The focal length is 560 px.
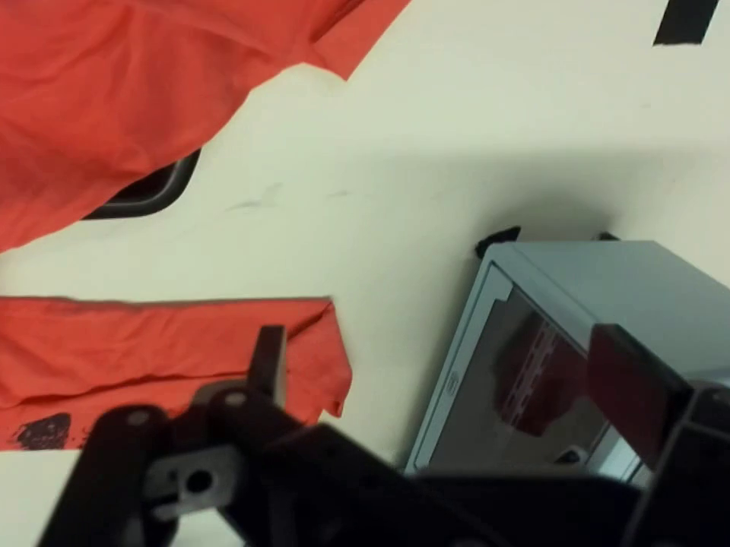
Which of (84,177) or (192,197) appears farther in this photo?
(192,197)

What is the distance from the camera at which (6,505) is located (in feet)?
1.493

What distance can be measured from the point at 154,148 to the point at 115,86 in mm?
39

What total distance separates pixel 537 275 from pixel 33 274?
35.4 centimetres

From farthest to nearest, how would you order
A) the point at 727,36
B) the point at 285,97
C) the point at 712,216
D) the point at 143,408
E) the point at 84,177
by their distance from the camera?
the point at 712,216 > the point at 727,36 > the point at 285,97 > the point at 84,177 > the point at 143,408

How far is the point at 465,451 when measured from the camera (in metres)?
0.576

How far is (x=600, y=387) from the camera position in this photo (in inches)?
6.18

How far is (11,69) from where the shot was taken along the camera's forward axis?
0.947ft

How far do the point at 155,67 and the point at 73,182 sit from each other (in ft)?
0.274

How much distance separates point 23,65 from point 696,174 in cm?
56.0

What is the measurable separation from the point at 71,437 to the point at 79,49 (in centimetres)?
30.0

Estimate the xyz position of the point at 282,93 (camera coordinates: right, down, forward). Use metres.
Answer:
(-0.053, -0.116, 0.357)

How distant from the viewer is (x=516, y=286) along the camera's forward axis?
43.2cm

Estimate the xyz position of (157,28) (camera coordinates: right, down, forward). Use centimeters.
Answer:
(-11.5, -13.5, 30.1)

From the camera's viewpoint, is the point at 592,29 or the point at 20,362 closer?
the point at 20,362

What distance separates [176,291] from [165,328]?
0.030m

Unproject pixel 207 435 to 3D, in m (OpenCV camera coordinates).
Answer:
(-0.032, 0.033, 0.110)

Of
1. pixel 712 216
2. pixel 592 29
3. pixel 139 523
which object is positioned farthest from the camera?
pixel 712 216

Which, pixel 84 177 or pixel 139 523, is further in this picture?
pixel 84 177

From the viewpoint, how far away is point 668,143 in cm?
51.3

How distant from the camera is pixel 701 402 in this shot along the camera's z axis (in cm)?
12.0

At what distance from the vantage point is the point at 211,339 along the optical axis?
429 millimetres

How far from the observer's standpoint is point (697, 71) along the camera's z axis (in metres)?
0.477
